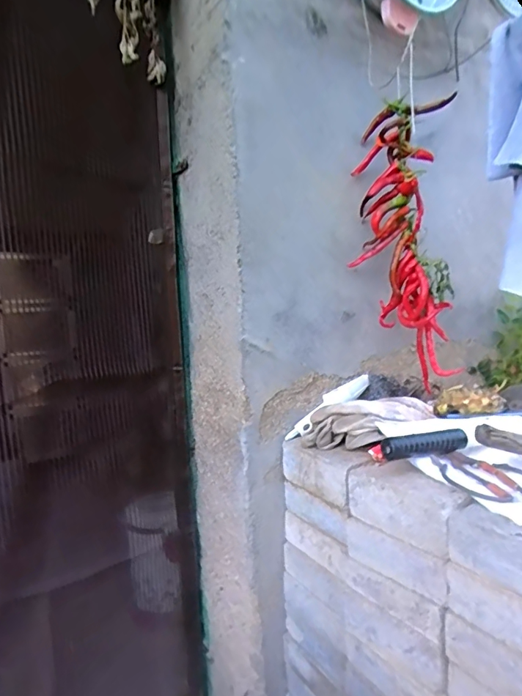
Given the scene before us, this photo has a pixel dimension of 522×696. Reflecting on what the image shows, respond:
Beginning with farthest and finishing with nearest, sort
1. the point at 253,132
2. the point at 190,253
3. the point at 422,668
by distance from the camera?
the point at 190,253
the point at 253,132
the point at 422,668

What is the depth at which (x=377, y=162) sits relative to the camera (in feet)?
2.54

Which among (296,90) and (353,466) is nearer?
(353,466)

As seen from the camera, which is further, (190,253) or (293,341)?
(190,253)

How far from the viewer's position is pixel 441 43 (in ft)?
2.88

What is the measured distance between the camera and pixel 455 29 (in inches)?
35.13

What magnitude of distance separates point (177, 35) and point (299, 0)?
214 mm

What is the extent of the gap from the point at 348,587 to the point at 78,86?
0.78 meters

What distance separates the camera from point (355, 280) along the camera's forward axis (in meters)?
0.80

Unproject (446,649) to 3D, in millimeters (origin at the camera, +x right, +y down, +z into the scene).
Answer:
(194, 316, 474)

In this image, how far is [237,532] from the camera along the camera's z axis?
75.1 centimetres

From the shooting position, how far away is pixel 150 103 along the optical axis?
814 mm

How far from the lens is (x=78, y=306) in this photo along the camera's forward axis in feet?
8.58

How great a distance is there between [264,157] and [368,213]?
0.686 ft

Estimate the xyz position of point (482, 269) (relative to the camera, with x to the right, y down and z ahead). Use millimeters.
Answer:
(474, -167, 966)

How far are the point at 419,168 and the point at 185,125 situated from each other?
407 millimetres

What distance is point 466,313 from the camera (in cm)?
96.8

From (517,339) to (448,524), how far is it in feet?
2.34

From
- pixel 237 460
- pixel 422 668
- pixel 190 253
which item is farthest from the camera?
pixel 190 253

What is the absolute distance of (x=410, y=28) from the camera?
2.540ft

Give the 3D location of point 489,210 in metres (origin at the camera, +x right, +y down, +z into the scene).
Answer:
(0.484, -0.291, 0.957)

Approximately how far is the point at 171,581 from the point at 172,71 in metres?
1.23

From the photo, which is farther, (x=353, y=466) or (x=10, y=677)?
(x=10, y=677)
